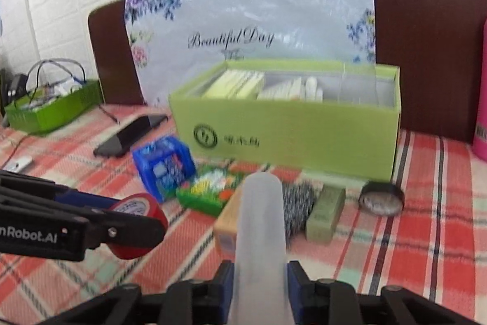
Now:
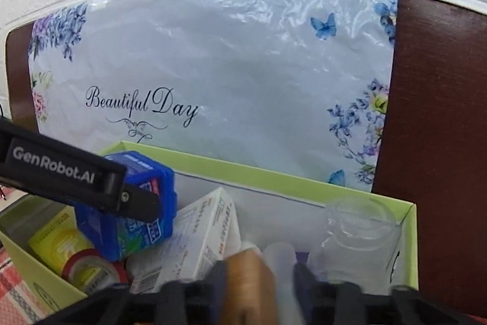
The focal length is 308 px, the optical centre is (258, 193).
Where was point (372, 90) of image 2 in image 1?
[366, 14]
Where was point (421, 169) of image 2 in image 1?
[399, 50]
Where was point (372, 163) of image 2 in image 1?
[373, 51]
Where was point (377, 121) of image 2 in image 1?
[371, 29]
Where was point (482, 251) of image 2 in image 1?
[447, 94]
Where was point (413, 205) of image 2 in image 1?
[398, 68]
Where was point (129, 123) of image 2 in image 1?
[226, 53]
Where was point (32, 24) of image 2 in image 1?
[123, 0]
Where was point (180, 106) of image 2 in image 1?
[263, 35]
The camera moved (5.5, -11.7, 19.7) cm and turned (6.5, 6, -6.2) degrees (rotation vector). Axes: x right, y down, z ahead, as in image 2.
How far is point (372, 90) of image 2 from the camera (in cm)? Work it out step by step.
Match in image 1: (366, 14)
Lens distortion: too large to triangulate
Estimated depth ≈ 19.4 cm
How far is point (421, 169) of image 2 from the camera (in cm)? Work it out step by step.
Match in image 1: (399, 50)
Lens distortion: too large to triangulate
Estimated depth ≈ 20.1 cm
